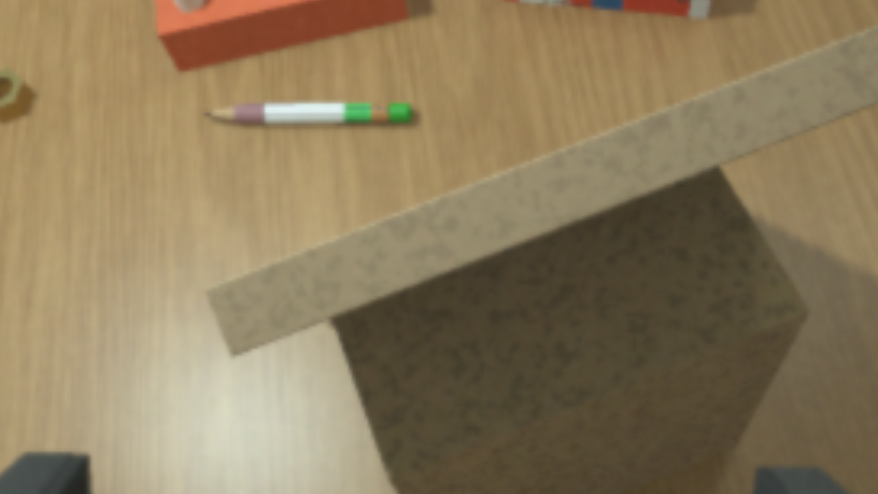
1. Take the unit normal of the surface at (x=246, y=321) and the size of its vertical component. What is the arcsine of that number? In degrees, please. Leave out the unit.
60
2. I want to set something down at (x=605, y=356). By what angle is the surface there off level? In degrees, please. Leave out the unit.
0
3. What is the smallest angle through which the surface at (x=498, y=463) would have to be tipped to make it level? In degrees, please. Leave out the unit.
90
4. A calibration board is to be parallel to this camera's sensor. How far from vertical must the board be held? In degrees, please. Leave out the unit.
62
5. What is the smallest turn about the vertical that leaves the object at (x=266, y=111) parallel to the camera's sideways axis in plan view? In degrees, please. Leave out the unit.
5
